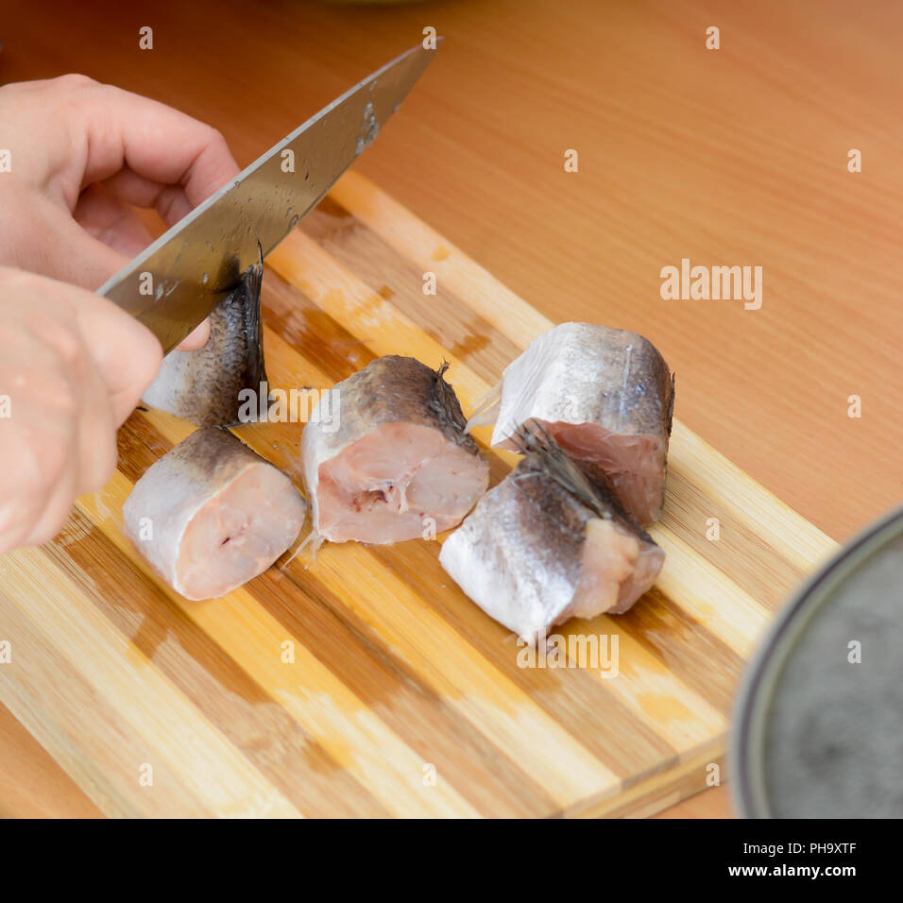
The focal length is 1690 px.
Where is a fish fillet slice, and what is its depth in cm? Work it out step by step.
Position in the image: (550, 543)
Endpoints: (451, 536), (662, 555)
Apparent size = √((662 - 451)² + (555 - 536)²) = 212 px
Real size ≈ 6.9 cm
Depth = focal length · real size / apparent size = 1690 · 6.9 / 212 = 55.0 cm
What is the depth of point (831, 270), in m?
0.659
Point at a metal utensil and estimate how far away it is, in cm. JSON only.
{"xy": [140, 293], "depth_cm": 54.0}
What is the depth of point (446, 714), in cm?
54.4
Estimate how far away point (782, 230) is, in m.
0.676
